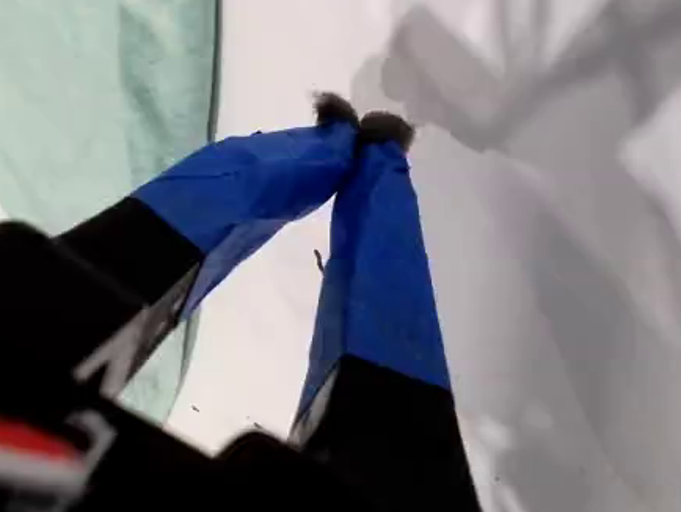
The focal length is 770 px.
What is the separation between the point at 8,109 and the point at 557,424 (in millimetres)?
279

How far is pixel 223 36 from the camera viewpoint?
23.4 centimetres

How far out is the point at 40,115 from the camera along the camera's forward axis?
0.326 meters

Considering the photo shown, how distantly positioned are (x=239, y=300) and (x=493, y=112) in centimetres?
12.4

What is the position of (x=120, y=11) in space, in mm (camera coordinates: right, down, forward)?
(-70, -78, 242)

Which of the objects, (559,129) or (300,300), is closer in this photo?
(559,129)

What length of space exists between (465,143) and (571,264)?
0.037 metres

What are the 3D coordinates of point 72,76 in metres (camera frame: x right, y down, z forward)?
(-0.104, -0.070, 0.297)

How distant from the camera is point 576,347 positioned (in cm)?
17.4

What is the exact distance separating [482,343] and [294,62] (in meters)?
0.093

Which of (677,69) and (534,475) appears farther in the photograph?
(534,475)

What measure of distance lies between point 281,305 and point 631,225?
0.399 ft

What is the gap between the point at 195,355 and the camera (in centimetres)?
29.3

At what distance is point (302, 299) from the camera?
0.240 metres

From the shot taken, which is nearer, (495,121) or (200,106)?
(495,121)

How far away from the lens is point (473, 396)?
20.0 cm

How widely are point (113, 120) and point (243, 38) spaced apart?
0.081 metres

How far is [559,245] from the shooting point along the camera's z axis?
0.559 ft

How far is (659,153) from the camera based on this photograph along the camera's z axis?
0.150 meters

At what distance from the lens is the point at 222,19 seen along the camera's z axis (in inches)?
9.15

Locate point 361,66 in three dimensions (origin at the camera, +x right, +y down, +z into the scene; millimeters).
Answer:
(6, -49, 197)
